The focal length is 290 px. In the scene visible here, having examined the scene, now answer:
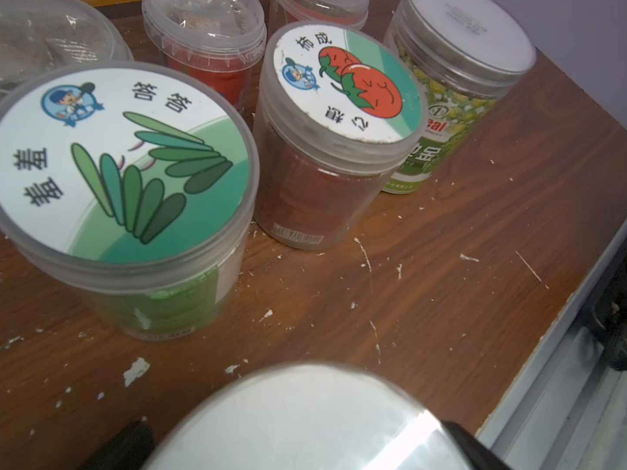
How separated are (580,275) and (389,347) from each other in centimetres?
21.3

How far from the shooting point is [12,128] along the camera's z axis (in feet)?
0.274

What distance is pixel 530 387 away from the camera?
20.9 cm

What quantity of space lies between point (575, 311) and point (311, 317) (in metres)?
0.231

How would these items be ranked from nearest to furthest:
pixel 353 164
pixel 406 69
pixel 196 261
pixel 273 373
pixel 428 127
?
pixel 273 373, pixel 196 261, pixel 353 164, pixel 406 69, pixel 428 127

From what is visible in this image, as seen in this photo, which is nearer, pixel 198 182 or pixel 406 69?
pixel 198 182

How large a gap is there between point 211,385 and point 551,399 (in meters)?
0.230

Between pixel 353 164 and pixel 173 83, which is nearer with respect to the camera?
pixel 173 83

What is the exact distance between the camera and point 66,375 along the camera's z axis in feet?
0.408

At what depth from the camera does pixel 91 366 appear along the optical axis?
0.424ft

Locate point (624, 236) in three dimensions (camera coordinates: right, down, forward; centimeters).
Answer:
(31.7, 0.2, 33.1)

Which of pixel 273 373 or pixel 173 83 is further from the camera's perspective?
pixel 173 83

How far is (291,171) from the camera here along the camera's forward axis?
14.5 cm

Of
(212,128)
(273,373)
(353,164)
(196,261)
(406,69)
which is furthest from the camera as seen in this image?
(406,69)

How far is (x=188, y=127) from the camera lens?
10.4 centimetres

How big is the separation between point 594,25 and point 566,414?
0.501 meters

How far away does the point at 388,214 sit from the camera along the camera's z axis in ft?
0.776

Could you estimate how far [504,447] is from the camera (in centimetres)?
18.2

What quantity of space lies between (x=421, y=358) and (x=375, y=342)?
0.033 metres

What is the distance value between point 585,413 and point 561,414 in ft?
0.075

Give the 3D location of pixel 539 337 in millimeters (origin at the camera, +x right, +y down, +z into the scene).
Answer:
(169, 73, 232)

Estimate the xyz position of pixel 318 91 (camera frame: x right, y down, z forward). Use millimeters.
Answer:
(2, -59, 135)

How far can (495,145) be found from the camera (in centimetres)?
33.0
